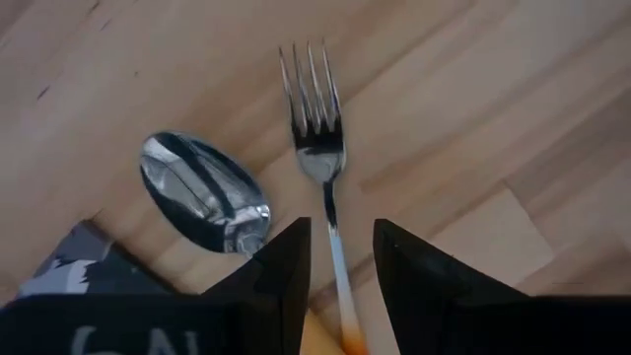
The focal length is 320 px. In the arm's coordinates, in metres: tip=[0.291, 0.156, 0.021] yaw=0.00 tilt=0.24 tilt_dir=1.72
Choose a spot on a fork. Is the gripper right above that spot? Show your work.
Fork: at (320, 168)
Going straight down, the gripper lands at: (344, 216)
Offset right in the image ≈ -0.009 m
Offset up in the image ≈ 0.022 m
Image right, in the arm's axes = (cos(yaw), sin(yaw)) = (cos(0.00), sin(0.00)) = (1.000, 0.000)
Image up, in the arm's axes = (-sin(yaw), cos(yaw)) = (0.000, 1.000)
Move = offset right × image right + offset up × image up = -0.009 × (1.000, 0.000) + 0.022 × (0.000, 1.000) = (-0.009, 0.022) m
New position = tip + move = (0.291, 0.156) + (-0.009, 0.022) = (0.282, 0.178) m
Length of the move = √((-0.009)² + 0.022²) = 0.024 m
Lined up (within 0.02 m)? 0.024 ≥ 0.02, so no
